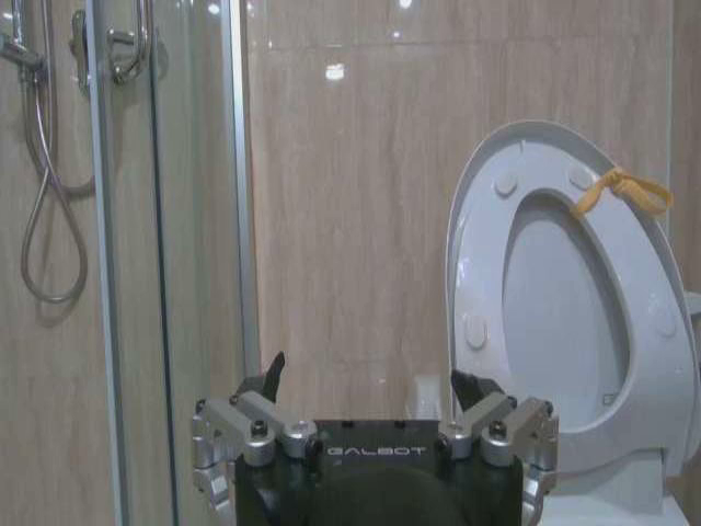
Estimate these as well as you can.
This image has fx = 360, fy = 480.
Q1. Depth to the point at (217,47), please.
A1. 857 millimeters

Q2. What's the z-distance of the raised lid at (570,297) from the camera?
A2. 646 millimeters

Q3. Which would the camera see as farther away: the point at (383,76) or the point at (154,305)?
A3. the point at (383,76)

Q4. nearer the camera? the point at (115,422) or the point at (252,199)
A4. the point at (115,422)

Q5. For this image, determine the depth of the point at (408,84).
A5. 907 millimeters

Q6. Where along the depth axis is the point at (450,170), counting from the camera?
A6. 922 millimeters

